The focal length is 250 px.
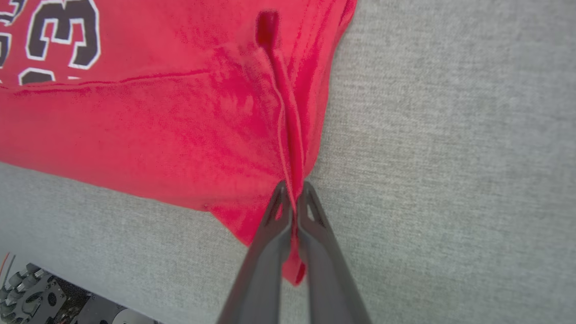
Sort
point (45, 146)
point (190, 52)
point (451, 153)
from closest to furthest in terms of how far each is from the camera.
1. point (451, 153)
2. point (190, 52)
3. point (45, 146)

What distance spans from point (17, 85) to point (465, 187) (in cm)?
27.9

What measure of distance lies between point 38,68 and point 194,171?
0.456 feet

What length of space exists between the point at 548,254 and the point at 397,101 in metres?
0.091

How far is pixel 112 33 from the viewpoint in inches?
5.61

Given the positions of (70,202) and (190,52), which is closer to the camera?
(190,52)

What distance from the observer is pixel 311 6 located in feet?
0.380

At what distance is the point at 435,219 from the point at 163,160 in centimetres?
14.0

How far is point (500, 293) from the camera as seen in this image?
0.106m

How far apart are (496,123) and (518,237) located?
0.049m

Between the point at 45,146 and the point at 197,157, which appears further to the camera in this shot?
the point at 45,146

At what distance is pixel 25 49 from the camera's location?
0.161 meters

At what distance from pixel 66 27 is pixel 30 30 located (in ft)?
0.117

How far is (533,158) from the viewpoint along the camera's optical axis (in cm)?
10.2

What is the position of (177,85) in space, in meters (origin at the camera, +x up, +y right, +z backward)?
(0.041, -0.059, -0.132)

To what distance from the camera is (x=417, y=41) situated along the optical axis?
11.2 centimetres

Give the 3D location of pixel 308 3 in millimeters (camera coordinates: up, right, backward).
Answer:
(74, 9, -117)

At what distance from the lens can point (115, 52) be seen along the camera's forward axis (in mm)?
143

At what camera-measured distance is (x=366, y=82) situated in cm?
11.7

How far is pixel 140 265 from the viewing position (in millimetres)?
155

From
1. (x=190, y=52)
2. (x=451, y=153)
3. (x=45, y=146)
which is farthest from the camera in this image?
(x=45, y=146)

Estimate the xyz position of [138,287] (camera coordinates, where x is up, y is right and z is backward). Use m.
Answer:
(-0.081, -0.097, -0.157)

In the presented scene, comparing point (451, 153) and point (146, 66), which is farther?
point (146, 66)
